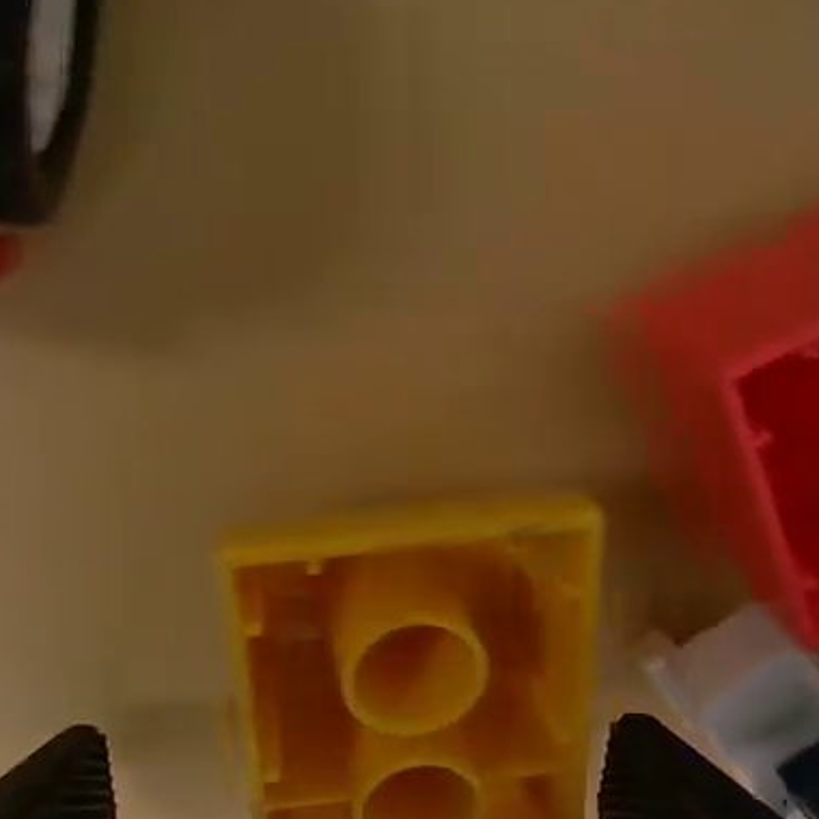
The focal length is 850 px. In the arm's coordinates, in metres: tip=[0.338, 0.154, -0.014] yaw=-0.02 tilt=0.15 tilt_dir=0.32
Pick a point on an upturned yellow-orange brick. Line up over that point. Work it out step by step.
Upturned yellow-orange brick: at (419, 817)
Where the gripper would land: (361, 768)
Error right in the picture ≈ 0.004 m
Error up in the picture ≈ 0.003 m
Picture right, in the arm's axes = (cos(yaw), sin(yaw)) = (cos(-0.02), sin(-0.02)) = (1.000, -0.020)
Picture up, in the arm's axes = (-sin(yaw), cos(yaw)) = (0.020, 1.000)
Move = error right × picture right + error up × picture up = 0.004 × (1.000, -0.020) + 0.003 × (0.020, 1.000) = (0.004, 0.003) m
New position = tip + move = (0.338, 0.154) + (0.004, 0.003) = (0.342, 0.157) m
Distance to move = √(0.004² + 0.003²) = 0.005 m
Lined up to begin with (within 0.02 m)? 0.005 < 0.02, so yes
